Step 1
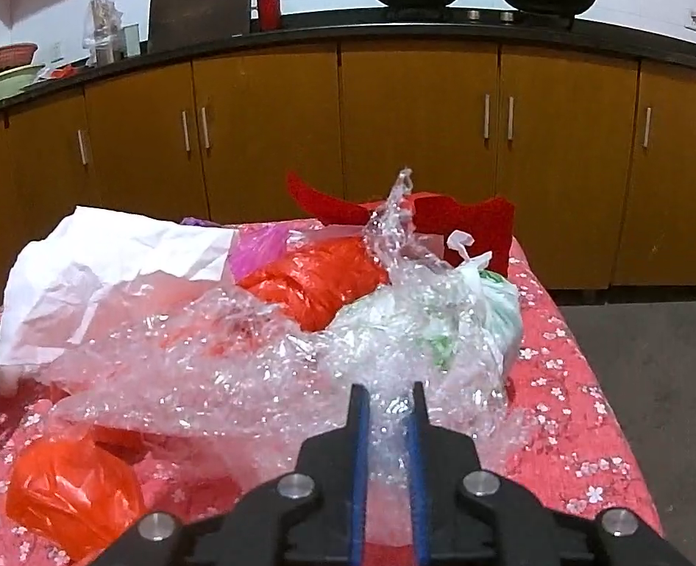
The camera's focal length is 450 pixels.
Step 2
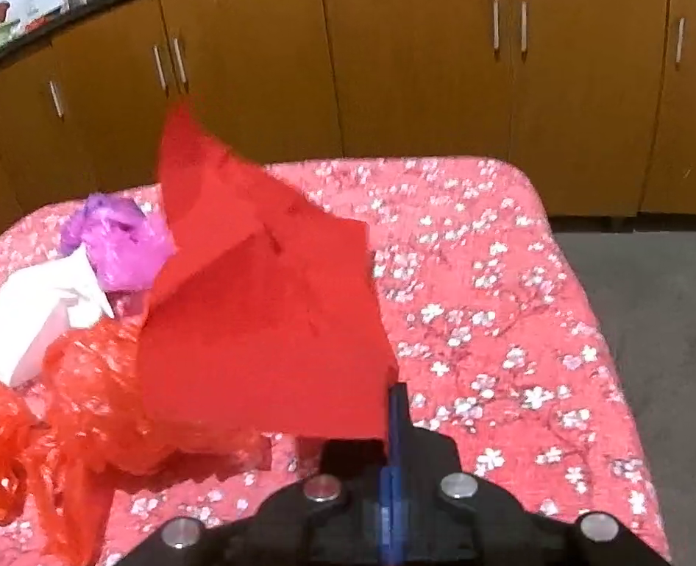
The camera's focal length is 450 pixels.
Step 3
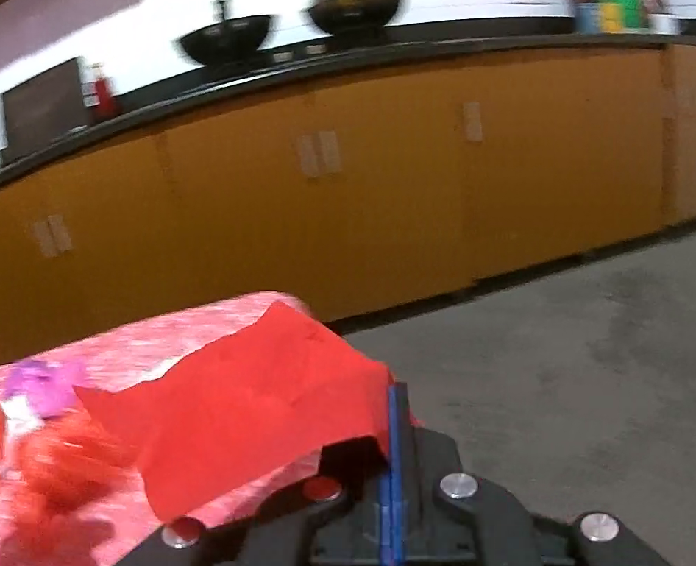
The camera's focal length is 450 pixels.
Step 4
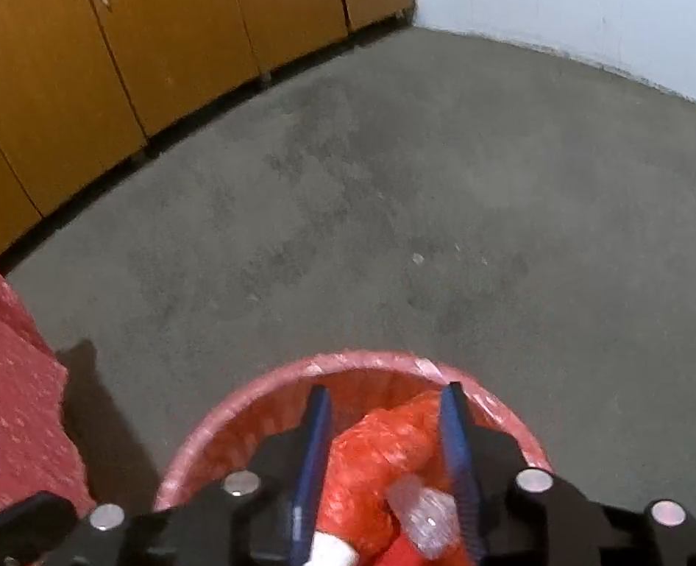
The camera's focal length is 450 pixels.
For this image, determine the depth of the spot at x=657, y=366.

It's about 52.8 centimeters away.

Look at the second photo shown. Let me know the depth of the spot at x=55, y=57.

Depth: 90.9 centimeters.

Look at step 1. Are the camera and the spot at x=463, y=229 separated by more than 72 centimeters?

Nope.

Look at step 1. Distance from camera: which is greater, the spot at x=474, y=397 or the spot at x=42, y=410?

My answer is the spot at x=42, y=410.

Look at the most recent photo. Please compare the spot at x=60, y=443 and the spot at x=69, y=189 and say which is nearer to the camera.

The spot at x=60, y=443 is nearer.

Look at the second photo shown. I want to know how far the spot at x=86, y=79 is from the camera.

Roughly 94.7 centimeters from the viewpoint.

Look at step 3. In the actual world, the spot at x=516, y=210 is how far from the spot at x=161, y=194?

That's roughly 96.8 centimeters.

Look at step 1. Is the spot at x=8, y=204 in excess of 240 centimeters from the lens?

Nope.

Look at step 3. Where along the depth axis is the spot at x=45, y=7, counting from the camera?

119.7 centimeters, roughly.

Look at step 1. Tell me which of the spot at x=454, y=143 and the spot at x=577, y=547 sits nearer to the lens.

Going with the spot at x=577, y=547.

